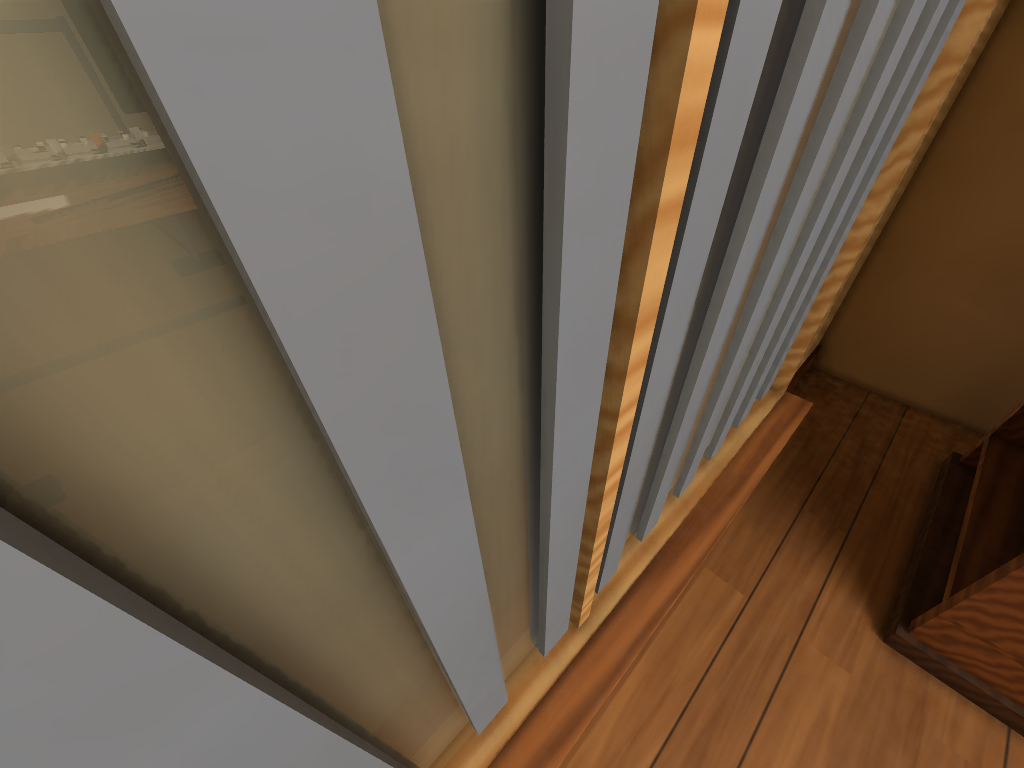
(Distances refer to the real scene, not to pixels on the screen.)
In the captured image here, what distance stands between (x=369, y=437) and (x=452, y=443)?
52 mm

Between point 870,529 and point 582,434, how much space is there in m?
1.49

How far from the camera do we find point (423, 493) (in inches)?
8.55

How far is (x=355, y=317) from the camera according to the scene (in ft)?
0.47

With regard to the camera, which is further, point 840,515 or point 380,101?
point 840,515

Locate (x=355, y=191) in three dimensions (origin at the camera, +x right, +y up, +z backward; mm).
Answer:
(-47, 58, -123)

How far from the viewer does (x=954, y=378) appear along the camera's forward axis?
152.9 cm

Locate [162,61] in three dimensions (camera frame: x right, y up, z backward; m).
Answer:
(-0.072, 0.067, -0.084)

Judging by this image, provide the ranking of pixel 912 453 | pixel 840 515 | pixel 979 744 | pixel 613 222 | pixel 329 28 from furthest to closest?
pixel 912 453, pixel 840 515, pixel 979 744, pixel 613 222, pixel 329 28

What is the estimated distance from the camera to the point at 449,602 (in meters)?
0.30

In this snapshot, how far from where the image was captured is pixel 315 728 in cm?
25.1

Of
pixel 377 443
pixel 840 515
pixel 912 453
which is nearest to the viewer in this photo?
pixel 377 443

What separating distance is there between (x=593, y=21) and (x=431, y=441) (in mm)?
186

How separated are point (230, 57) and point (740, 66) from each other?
0.27 meters

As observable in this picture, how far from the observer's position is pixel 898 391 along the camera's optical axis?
66.04 inches

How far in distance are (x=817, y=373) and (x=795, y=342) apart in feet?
3.49

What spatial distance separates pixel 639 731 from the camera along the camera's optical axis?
94.0 centimetres

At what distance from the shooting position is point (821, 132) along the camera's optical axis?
414 millimetres

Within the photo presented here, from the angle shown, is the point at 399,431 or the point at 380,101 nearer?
the point at 380,101

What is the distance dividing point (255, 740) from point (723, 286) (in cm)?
50.4

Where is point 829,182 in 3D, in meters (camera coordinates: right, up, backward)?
(0.413, 0.262, -0.531)

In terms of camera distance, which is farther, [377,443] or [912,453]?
[912,453]

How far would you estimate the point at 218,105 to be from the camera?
9.3cm
